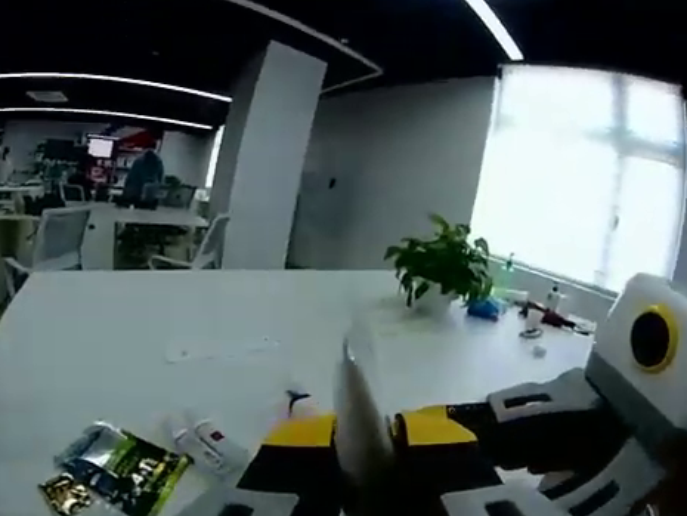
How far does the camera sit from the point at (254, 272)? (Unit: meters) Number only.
1.211
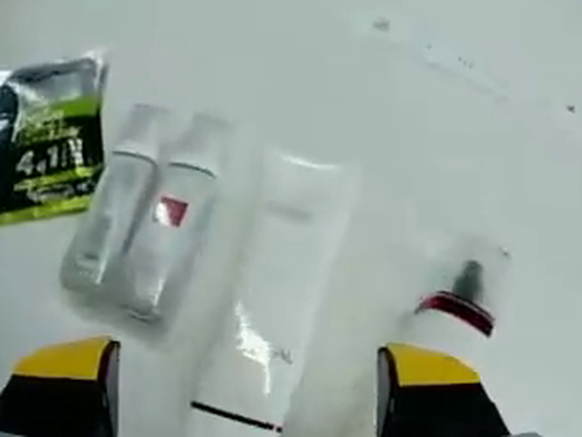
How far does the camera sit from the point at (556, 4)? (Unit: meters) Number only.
0.430
